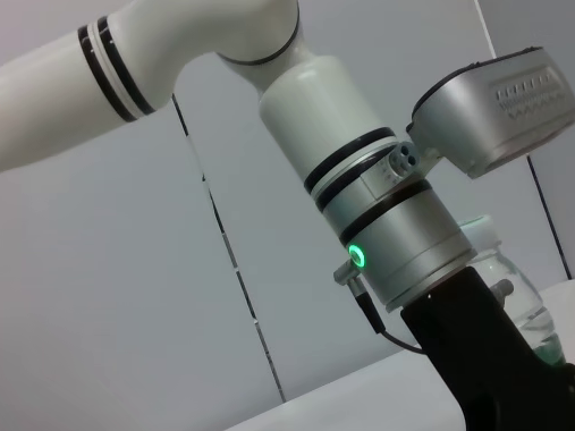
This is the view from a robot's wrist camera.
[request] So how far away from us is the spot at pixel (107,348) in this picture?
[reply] 797 mm
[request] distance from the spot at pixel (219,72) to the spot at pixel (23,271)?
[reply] 315 mm
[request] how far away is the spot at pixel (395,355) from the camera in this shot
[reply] 844 mm
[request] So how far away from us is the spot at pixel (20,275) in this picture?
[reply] 782 mm
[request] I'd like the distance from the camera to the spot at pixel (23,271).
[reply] 782 mm
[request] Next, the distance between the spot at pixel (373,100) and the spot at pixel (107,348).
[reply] 430 mm
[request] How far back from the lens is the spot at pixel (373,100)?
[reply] 842 mm
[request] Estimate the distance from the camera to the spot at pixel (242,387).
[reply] 822 mm
